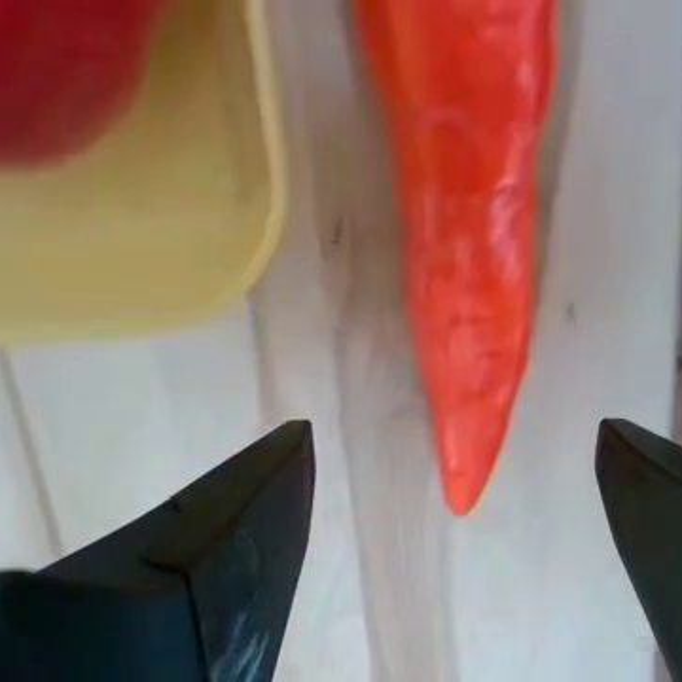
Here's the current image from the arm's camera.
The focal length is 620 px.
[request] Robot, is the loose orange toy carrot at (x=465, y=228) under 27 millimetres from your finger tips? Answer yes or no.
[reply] no
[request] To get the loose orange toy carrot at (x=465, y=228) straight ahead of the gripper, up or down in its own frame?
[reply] up
